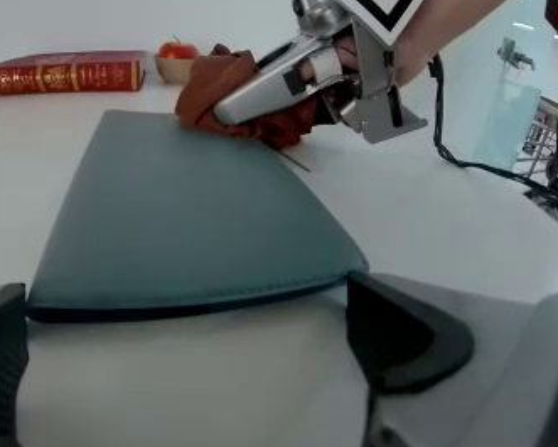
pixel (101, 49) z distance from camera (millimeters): 357
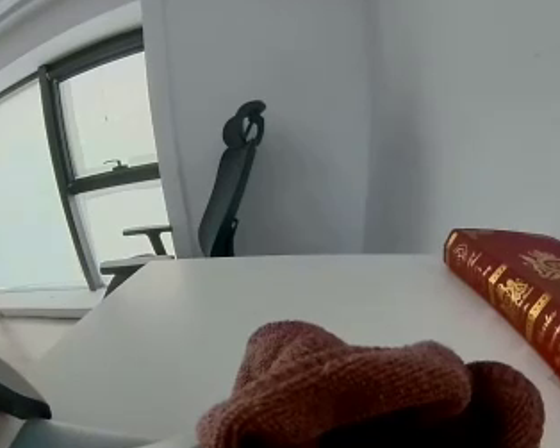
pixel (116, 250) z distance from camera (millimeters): 1896
